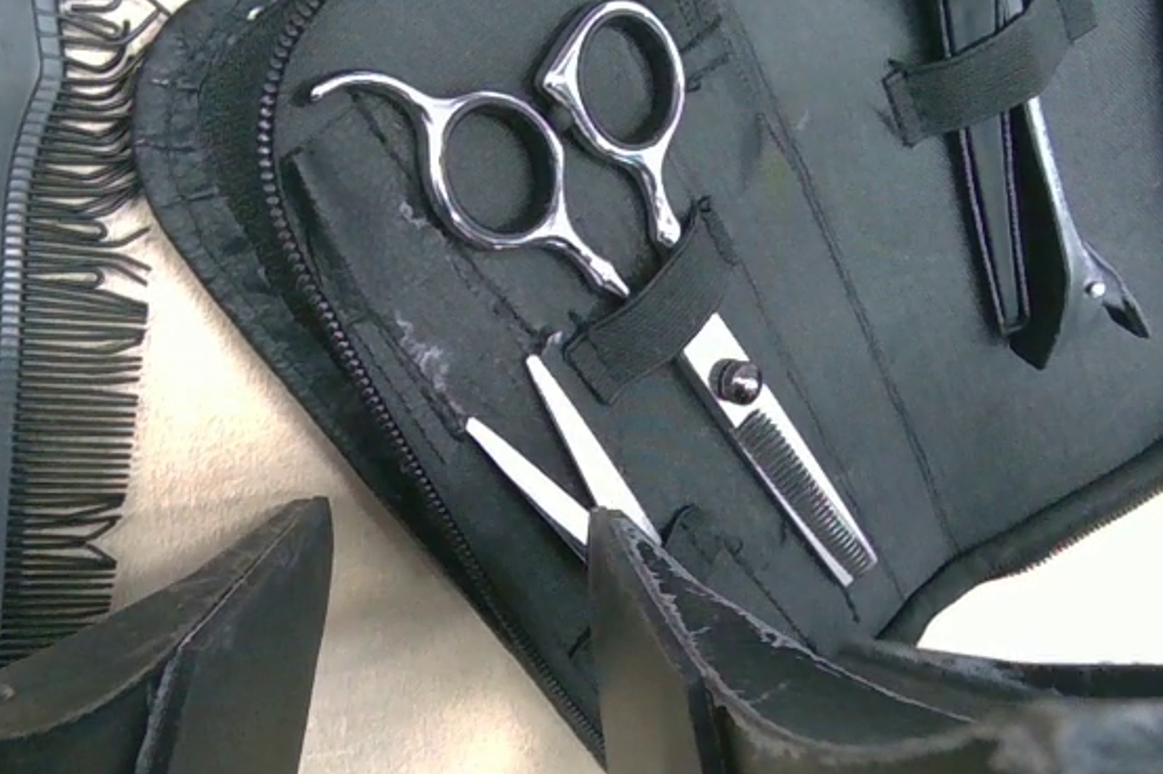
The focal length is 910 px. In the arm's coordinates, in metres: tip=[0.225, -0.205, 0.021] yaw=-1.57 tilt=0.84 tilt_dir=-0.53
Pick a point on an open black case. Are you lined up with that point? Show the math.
Open black case: pixel (838, 55)
Going straight down, the gripper lands at: (430, 510)
Gap right in the image ≈ 0.085 m
Gap up in the image ≈ 0.083 m
Image right, in the arm's axes = (cos(yaw), sin(yaw)) = (cos(-1.57), sin(-1.57)) = (0.001, -1.000)
Image up, in the arm's axes = (-sin(yaw), cos(yaw)) = (1.000, 0.001)
Move = gap right * image right + gap up * image up = 0.085 * (0.001, -1.000) + 0.083 * (1.000, 0.001) = (0.083, -0.085) m
Target = tip + move = (0.225, -0.205) + (0.083, -0.085) = (0.308, -0.290) m
Distance to move = sqrt(0.083^2 + (-0.085)^2) = 0.119 m
Lined up (within 0.02 m)? 0.119 >= 0.02, so no
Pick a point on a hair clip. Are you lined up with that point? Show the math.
Hair clip: pixel (1046, 177)
Going straight down, the gripper lands at: (430, 510)
Gap right in the image ≈ 0.123 m
Gap up in the image ≈ 0.060 m
Image right, in the arm's axes = (cos(yaw), sin(yaw)) = (cos(-1.57), sin(-1.57)) = (0.001, -1.000)
Image up, in the arm's axes = (-sin(yaw), cos(yaw)) = (1.000, 0.001)
Move = gap right * image right + gap up * image up = 0.123 * (0.001, -1.000) + 0.060 * (1.000, 0.001) = (0.060, -0.123) m
Target = tip + move = (0.225, -0.205) + (0.060, -0.123) = (0.285, -0.328) m
Distance to move = sqrt(0.060^2 + (-0.123)^2) = 0.137 m
Lined up (within 0.02 m)? 0.137 >= 0.02, so no
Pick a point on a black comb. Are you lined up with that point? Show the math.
Black comb: pixel (30, 286)
Going straight down, the gripper lands at: (430, 510)
Gap right in the image ≈ -0.059 m
Gap up in the image ≈ 0.039 m
Image right, in the arm's axes = (cos(yaw), sin(yaw)) = (cos(-1.57), sin(-1.57)) = (0.001, -1.000)
Image up, in the arm's axes = (-sin(yaw), cos(yaw)) = (1.000, 0.001)
Move = gap right * image right + gap up * image up = -0.059 * (0.001, -1.000) + 0.039 * (1.000, 0.001) = (0.039, 0.059) m
Target = tip + move = (0.225, -0.205) + (0.039, 0.059) = (0.264, -0.146) m
Distance to move = sqrt(0.039^2 + 0.059^2) = 0.071 m
Lined up (within 0.02 m)? 0.071 >= 0.02, so no
